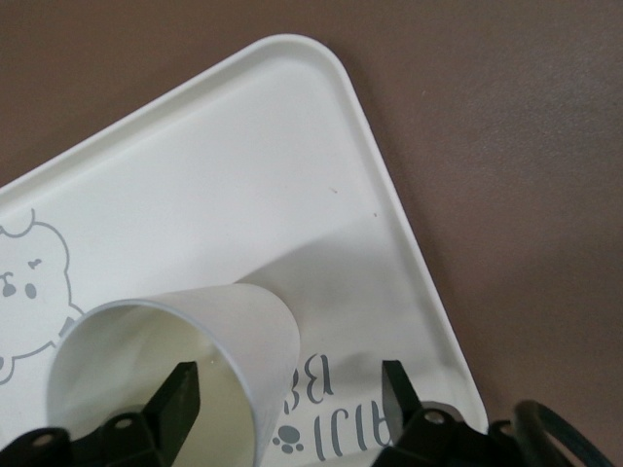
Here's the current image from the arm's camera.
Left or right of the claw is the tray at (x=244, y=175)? From what I can see, left.
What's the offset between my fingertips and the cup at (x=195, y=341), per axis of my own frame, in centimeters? 4.8 cm to the left, 0.5 cm up and 2.3 cm forward in the hand's frame.
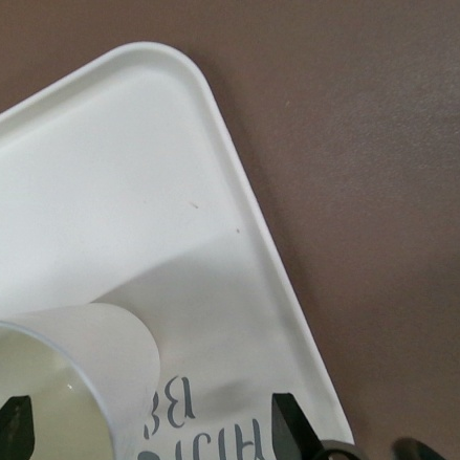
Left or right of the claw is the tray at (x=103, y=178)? From what I can see, left.
